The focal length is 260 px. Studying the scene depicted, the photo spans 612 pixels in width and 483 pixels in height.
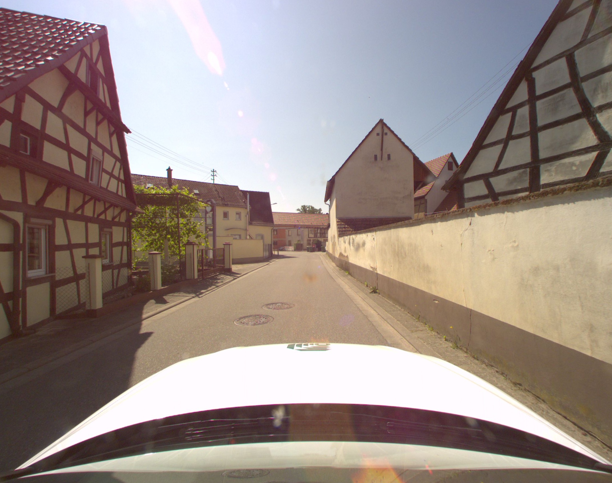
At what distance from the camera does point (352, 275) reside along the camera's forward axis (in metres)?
11.8

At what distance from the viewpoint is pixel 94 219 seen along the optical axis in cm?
740

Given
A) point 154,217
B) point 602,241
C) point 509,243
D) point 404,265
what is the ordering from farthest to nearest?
point 154,217
point 404,265
point 509,243
point 602,241

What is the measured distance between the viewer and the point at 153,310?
6614mm

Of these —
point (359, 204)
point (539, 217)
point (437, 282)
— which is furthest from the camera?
point (359, 204)

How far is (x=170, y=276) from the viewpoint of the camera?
9.85 meters

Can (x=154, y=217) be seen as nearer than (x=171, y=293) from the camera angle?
No

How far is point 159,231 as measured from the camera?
1458cm

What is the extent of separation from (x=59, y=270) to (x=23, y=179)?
2.03m

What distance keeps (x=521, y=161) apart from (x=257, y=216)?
1104 inches

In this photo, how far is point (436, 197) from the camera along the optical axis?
91.9 feet

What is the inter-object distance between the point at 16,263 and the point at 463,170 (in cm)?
1187

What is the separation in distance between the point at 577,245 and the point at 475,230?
123 centimetres

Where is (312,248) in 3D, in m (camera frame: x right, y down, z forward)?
(1.20, 1.38, 50.36)

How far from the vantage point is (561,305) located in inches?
85.9

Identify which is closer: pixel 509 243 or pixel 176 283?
pixel 509 243

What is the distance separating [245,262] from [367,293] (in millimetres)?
17977

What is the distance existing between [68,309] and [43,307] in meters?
0.92

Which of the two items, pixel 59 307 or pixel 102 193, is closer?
pixel 59 307

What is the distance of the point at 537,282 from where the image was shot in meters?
2.41

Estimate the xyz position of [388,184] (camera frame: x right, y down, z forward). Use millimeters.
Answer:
(5353, -3650, 17218)

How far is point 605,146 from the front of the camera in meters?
6.33

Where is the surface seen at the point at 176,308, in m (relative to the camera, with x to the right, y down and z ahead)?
(-3.49, 1.77, 7.11)
